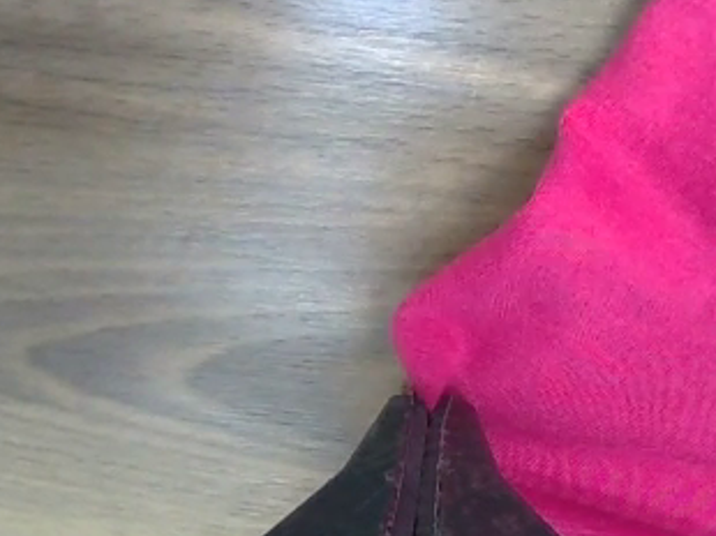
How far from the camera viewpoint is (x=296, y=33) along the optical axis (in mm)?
134

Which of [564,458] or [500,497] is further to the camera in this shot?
[564,458]

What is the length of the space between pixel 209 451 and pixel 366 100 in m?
0.068

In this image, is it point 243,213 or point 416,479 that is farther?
point 243,213

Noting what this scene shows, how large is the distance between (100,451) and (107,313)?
0.089ft

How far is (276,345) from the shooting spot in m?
0.152

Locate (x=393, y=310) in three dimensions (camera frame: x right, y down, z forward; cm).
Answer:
(0.6, 0.7, 14.6)

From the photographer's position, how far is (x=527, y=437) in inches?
5.65

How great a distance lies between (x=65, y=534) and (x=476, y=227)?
0.097 meters

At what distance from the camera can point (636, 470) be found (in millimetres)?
142

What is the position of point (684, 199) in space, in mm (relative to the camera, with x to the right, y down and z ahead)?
(48, -10, 129)

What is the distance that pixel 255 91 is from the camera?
0.138m

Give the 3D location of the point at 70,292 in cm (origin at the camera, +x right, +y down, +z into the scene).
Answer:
(-4.7, 0.4, 15.5)

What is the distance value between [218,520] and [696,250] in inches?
3.80

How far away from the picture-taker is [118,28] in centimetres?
13.9

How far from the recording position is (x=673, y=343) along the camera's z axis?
13.3 cm

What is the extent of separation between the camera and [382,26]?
0.432 feet

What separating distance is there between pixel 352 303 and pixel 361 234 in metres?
0.012

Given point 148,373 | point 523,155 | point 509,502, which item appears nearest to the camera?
point 509,502

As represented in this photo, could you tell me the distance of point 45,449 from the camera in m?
0.166

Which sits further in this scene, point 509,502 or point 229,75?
point 229,75

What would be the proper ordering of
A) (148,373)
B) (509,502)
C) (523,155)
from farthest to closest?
(148,373) → (523,155) → (509,502)

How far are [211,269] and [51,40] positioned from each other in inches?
1.61
